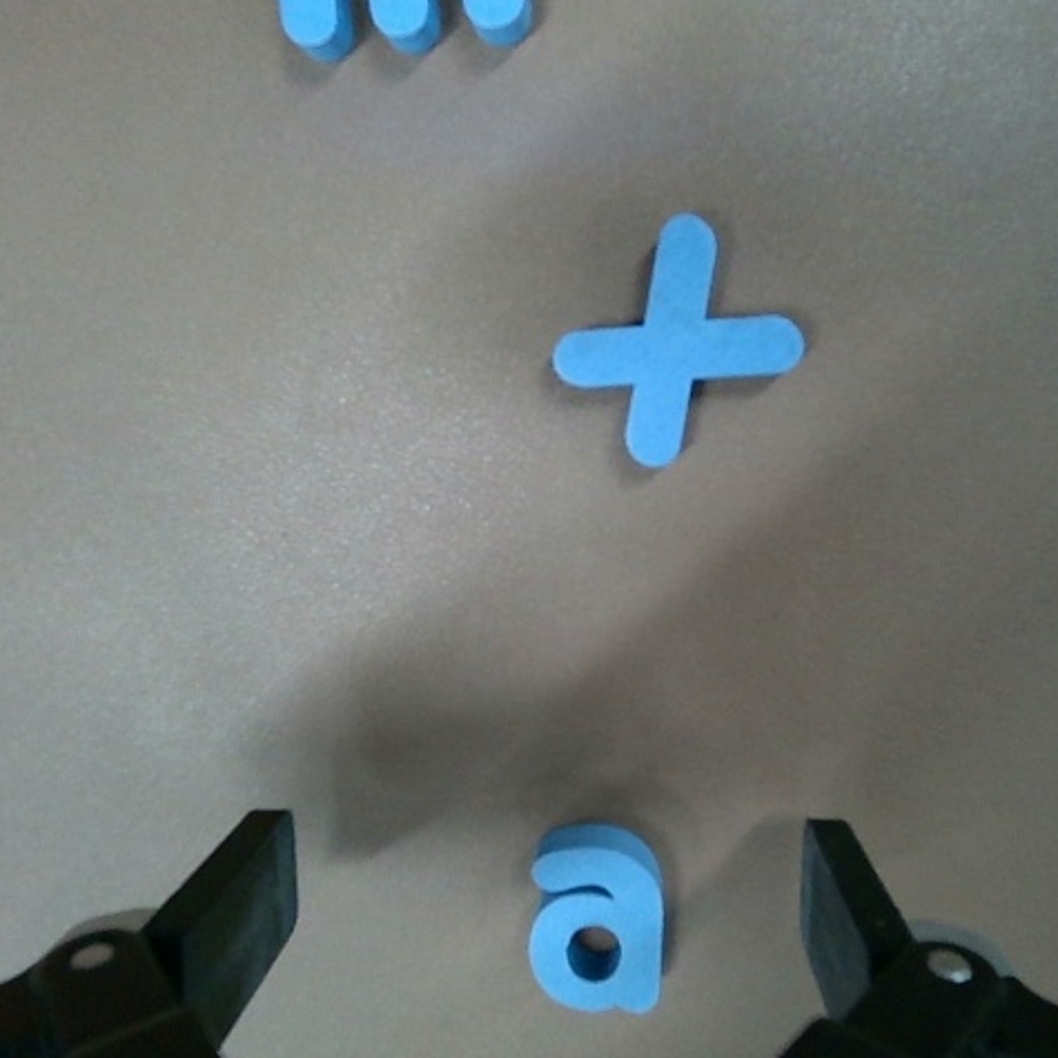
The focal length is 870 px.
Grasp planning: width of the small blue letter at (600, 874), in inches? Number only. 0.9
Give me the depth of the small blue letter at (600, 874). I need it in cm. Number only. 15.2
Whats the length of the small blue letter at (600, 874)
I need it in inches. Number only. 1.4
